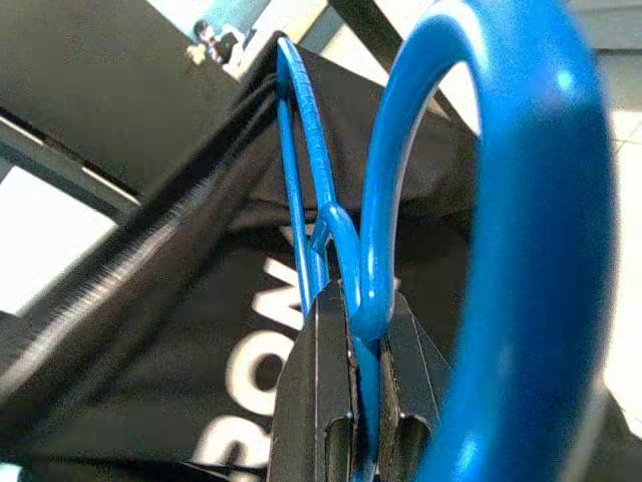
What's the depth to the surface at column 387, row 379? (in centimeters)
6.6 centimeters.
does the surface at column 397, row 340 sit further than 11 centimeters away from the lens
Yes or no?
No.
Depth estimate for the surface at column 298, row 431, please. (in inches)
2.6 inches.
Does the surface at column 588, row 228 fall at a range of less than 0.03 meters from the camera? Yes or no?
No.
